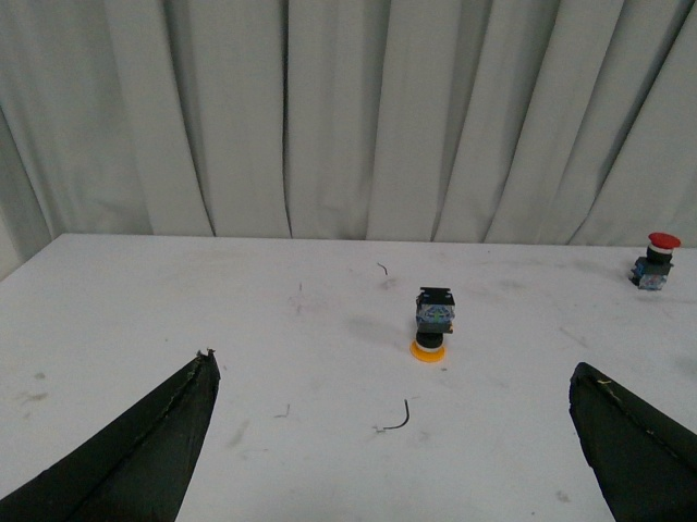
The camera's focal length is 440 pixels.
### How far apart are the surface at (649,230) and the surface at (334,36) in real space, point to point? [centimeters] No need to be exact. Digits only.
57

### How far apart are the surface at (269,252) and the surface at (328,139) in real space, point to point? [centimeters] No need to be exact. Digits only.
19

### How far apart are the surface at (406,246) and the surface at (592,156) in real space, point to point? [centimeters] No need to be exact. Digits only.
30

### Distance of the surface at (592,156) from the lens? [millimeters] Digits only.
614

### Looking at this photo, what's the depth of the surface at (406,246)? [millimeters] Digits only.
692

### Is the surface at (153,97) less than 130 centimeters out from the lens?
yes

